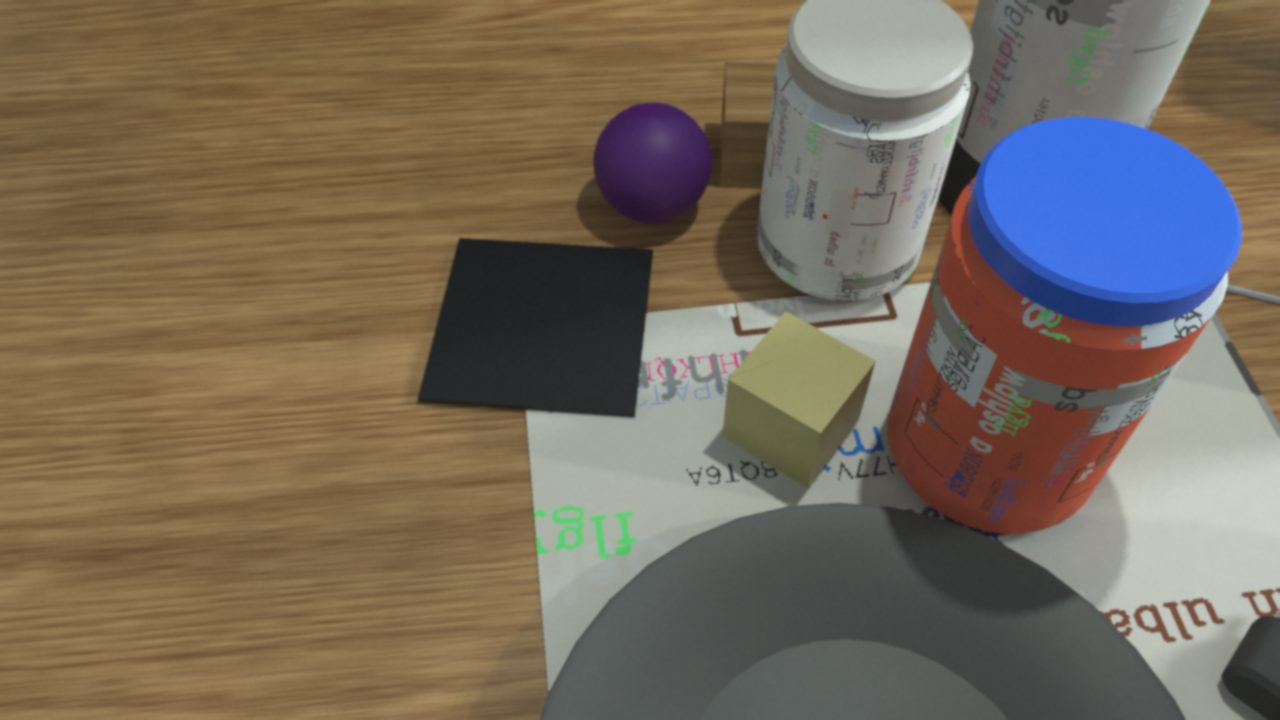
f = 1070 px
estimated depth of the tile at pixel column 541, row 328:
48.2cm
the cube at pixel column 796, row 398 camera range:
41.1cm
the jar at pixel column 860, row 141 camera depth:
41.1cm
